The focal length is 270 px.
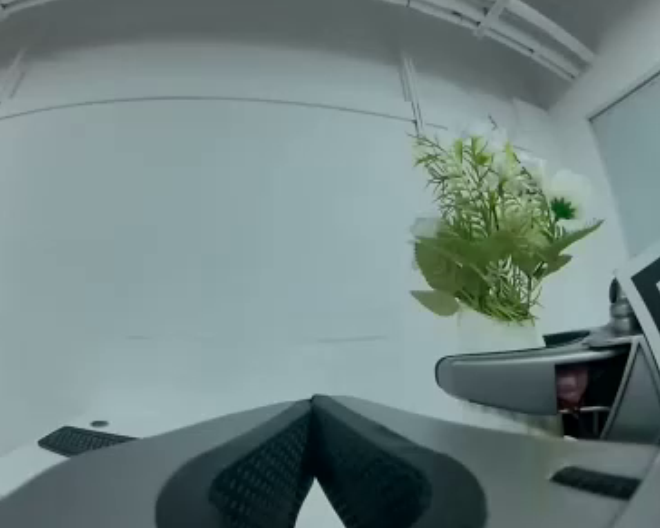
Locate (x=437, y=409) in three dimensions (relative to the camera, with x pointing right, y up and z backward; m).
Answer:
(0.538, -0.723, -1.234)

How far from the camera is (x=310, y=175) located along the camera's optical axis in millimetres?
1320

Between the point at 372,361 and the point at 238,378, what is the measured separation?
593mm

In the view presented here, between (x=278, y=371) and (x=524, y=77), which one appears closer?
(x=278, y=371)

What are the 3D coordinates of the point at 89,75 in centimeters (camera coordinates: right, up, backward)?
(-149.7, 117.5, -114.2)

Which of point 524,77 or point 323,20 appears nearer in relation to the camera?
point 323,20

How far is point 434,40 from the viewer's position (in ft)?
5.936

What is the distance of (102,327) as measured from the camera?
3.177 ft

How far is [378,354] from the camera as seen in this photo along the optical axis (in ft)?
4.012

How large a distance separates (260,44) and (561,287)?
8.533 feet

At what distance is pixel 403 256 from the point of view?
53.07 inches

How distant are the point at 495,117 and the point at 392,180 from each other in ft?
3.976

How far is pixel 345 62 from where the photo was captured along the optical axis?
1.543m

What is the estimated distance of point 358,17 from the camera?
167.5 centimetres

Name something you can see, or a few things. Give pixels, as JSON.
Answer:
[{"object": "flowers", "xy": [497, 224]}]

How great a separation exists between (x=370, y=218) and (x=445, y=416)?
1.071m

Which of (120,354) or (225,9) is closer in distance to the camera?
(120,354)

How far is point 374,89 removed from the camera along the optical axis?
153.8cm
